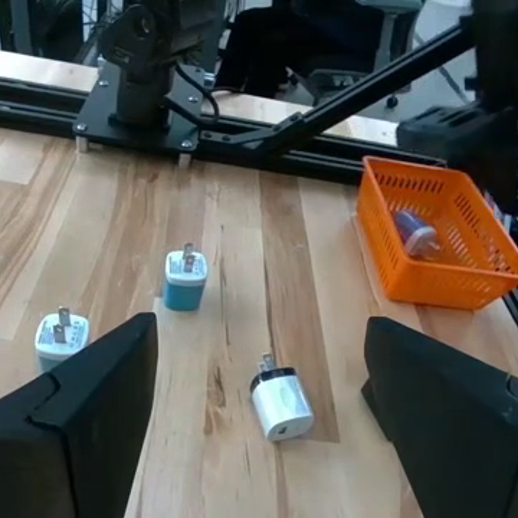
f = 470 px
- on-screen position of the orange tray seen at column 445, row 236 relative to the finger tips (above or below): Above
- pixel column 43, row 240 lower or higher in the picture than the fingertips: Higher
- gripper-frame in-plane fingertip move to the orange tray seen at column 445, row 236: Right by 21.7 cm, down by 8.0 cm
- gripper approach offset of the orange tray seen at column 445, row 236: 35.7 cm
